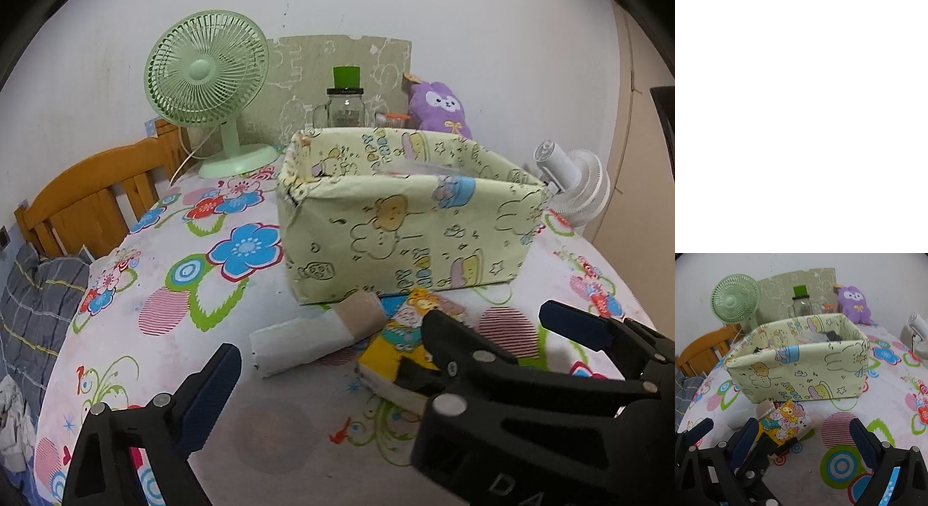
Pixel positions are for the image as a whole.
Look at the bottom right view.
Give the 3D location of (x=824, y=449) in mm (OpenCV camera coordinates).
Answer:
(29, 87, 130)

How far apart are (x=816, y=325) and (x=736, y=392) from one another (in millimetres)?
234

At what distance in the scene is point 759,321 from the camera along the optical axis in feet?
1.931

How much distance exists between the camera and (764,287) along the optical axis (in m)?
0.460

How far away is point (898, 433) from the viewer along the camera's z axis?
0.374ft

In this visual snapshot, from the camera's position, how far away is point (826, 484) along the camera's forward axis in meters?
0.095

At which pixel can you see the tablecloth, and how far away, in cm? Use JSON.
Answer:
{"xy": [892, 408], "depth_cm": 14.5}

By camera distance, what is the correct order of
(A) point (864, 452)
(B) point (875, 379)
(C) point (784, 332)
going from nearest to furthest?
(A) point (864, 452) → (B) point (875, 379) → (C) point (784, 332)

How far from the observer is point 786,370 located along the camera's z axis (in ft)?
0.479

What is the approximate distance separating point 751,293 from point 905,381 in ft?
1.699

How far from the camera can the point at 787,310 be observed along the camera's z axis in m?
0.550

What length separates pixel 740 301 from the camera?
1.058ft

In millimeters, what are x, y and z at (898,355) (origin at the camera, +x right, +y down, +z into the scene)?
(261, -70, 239)

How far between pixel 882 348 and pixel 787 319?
0.858ft

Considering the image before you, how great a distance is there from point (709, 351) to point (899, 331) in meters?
1.314

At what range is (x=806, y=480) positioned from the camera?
103 millimetres

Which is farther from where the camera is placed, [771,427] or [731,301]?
[731,301]

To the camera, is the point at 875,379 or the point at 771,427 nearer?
the point at 771,427
